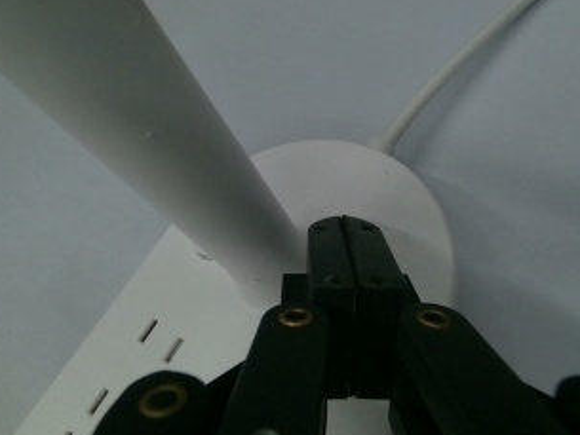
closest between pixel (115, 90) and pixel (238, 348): Pixel (115, 90).
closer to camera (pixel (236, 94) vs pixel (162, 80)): Pixel (162, 80).
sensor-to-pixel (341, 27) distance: 22 cm.
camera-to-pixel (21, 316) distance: 20 cm.
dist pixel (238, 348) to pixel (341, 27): 18 cm.
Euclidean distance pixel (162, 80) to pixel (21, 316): 19 cm.
